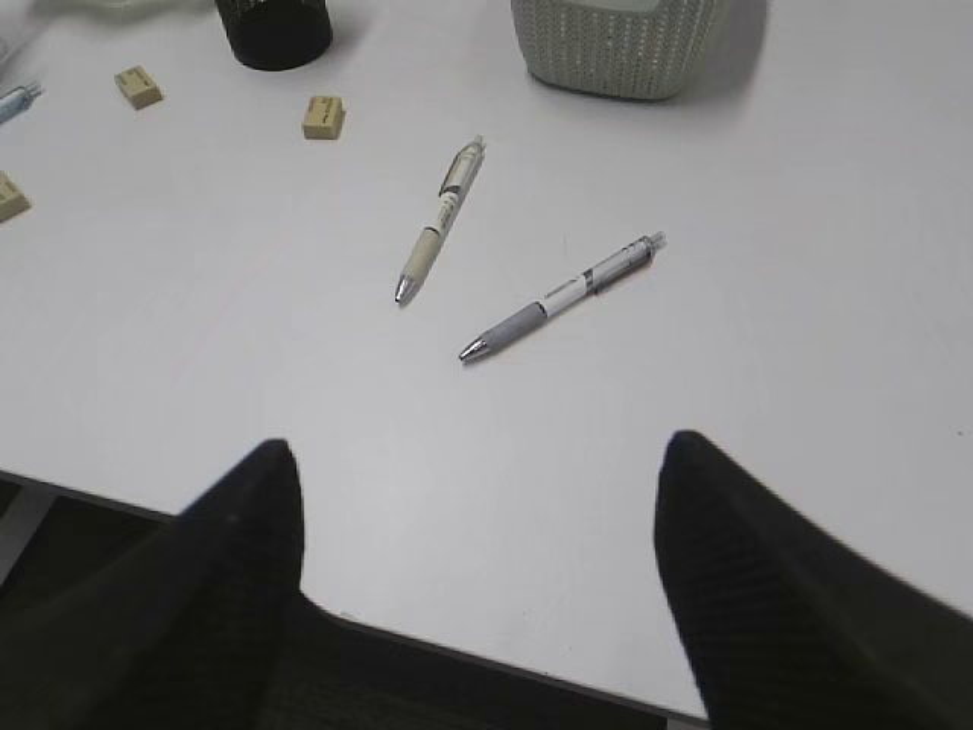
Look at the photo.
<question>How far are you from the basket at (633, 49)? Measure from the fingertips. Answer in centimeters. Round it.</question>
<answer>Approx. 42 centimetres.</answer>
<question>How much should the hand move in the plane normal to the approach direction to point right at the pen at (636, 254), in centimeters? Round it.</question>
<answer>Right 9 centimetres / down 6 centimetres.</answer>
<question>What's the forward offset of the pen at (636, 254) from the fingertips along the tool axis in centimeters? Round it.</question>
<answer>Approx. 30 centimetres.</answer>
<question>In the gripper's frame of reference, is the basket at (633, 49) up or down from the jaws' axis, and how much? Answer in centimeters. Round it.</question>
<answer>Up 4 centimetres.</answer>
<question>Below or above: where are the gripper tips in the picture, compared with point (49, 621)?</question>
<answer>Above.</answer>
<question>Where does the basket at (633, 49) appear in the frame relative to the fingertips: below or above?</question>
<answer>Above.</answer>
